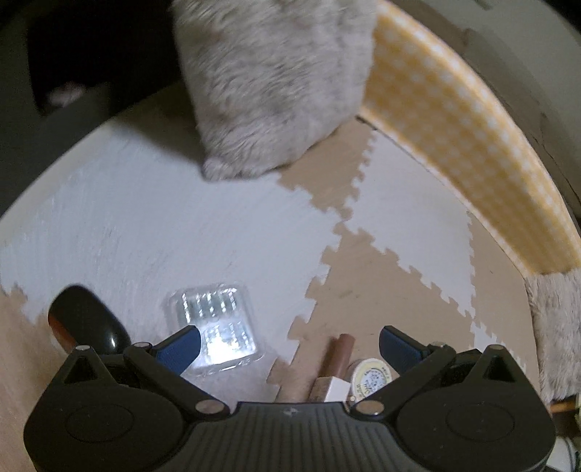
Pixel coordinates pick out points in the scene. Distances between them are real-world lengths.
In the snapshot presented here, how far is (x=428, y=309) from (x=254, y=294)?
24.1 cm

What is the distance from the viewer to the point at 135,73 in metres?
0.235

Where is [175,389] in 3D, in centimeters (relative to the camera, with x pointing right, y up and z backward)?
(-3.2, -3.6, -6.7)

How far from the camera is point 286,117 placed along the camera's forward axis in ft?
0.829

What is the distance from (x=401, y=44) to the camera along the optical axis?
30.9 centimetres

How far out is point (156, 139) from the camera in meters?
0.271

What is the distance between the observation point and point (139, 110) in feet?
0.910

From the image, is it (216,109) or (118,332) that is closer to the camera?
(118,332)

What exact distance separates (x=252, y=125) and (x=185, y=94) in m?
0.175

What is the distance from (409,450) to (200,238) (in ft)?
0.792

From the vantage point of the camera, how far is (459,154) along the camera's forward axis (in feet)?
1.429

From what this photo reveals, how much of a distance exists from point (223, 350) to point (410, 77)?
503 mm

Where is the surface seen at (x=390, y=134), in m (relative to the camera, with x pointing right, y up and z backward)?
(0.210, 0.270, -0.486)

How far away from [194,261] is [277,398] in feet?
0.473

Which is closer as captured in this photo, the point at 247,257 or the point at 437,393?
the point at 437,393

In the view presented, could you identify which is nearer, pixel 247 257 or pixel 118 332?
pixel 118 332

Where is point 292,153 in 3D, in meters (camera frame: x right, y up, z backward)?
(0.004, 0.130, -0.297)

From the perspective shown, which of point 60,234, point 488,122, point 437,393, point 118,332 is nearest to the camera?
point 437,393

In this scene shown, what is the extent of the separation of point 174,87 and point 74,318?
13.68 inches

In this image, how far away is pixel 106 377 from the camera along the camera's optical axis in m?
0.064

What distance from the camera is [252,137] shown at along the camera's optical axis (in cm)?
25.3

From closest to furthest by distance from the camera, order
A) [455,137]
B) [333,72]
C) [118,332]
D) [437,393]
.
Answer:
1. [437,393]
2. [118,332]
3. [333,72]
4. [455,137]

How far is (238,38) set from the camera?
0.510ft
